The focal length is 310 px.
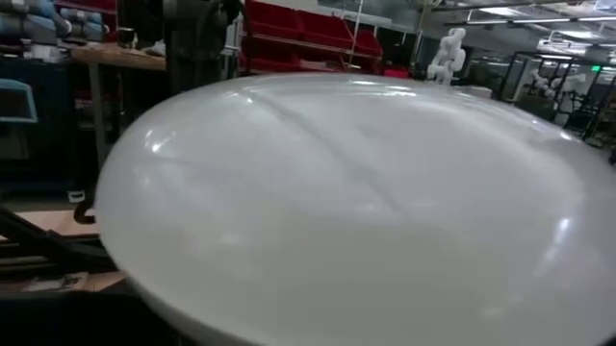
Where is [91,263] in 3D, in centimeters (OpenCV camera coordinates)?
(-30.1, 12.4, 42.5)

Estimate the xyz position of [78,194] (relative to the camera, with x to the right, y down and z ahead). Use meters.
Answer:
(-1.498, 0.132, 1.995)

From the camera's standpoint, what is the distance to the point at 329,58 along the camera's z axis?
327.0 cm

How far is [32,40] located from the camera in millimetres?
1732

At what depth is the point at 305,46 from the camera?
9.936ft

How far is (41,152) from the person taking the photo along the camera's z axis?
189.6 cm

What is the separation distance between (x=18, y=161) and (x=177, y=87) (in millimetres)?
2317

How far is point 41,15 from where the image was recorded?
1.73m

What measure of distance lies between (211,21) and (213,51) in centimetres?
2.7

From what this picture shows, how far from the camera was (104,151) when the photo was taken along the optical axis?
6.906 feet

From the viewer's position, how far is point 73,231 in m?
0.50

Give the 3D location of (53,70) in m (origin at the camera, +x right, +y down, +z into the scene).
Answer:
(-1.436, -0.579, 1.724)

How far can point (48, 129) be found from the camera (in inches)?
72.82

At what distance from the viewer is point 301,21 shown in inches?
121.24
